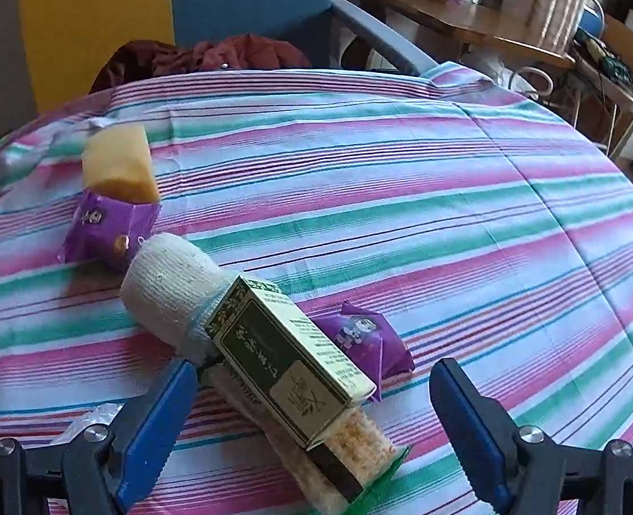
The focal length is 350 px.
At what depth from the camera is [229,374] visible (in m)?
0.16

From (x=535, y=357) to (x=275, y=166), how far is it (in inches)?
9.69

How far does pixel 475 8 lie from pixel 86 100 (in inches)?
44.38

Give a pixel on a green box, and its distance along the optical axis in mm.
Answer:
(292, 355), 128 mm

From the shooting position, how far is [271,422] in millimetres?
143

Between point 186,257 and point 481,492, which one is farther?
point 186,257

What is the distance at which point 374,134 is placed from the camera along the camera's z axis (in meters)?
0.33

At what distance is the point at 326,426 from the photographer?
11.8cm

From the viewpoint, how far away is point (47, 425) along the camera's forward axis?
14.2cm

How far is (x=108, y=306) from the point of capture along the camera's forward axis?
19.5 cm

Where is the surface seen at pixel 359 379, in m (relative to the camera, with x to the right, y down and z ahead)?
(0.017, 0.048, 0.134)

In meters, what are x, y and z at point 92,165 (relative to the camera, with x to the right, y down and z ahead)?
(-0.169, -0.071, 0.222)

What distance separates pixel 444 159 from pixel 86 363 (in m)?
0.34

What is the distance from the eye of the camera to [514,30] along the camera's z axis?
76.0cm

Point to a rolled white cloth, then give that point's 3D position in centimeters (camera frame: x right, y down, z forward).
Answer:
(167,283), at (-7.4, 1.3, 16.5)

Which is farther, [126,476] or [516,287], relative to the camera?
[516,287]

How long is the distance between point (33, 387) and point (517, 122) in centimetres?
56.9

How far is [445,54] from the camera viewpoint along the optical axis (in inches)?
25.97

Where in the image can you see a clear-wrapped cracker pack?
(349, 459)

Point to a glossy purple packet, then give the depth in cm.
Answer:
(108, 229), 19.8 cm

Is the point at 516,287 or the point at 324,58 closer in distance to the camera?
the point at 516,287
